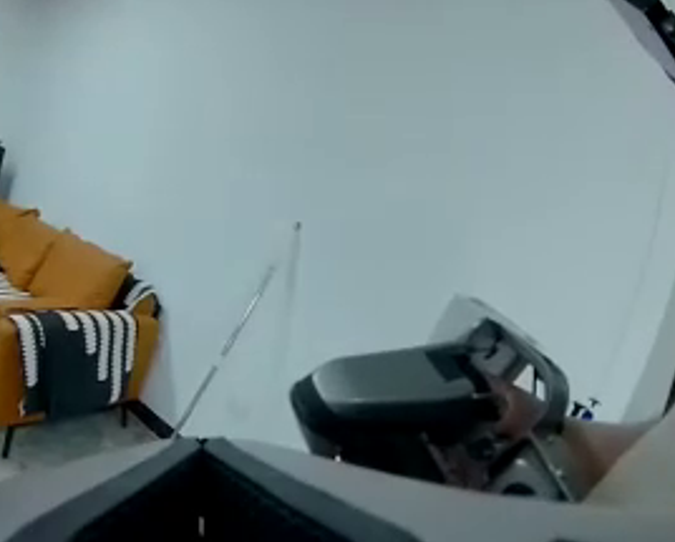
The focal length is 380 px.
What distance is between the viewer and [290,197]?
1.34 metres

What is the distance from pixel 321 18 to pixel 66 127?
1.66m

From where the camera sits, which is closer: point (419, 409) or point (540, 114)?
point (419, 409)

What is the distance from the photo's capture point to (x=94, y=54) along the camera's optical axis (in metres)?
1.78

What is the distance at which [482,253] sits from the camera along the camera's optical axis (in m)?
1.16

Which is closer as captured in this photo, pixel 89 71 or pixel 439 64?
pixel 439 64

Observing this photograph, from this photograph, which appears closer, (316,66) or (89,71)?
(316,66)

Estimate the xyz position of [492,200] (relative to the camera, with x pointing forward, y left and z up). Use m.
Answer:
(1.160, -0.457, 0.199)

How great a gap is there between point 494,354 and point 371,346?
3.413ft

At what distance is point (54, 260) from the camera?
139.4 centimetres

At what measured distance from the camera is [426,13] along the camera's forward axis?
47.83 inches

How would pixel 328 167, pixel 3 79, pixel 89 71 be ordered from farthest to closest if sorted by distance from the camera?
pixel 3 79 → pixel 89 71 → pixel 328 167

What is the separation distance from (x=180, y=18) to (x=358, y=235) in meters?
1.40

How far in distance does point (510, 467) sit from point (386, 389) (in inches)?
3.38

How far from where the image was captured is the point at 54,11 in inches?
78.98

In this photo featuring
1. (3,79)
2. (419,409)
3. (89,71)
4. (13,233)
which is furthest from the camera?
(3,79)

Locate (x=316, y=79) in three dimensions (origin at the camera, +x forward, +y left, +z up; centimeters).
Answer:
(133.1, 4.6, 69.0)

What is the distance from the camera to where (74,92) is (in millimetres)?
1838

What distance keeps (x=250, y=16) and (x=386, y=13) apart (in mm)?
583

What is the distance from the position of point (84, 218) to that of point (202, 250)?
0.88 meters

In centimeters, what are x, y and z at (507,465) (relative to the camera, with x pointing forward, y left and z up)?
(18.8, -8.9, -9.4)

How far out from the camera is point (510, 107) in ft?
3.75

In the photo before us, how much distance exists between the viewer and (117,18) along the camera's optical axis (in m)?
1.73
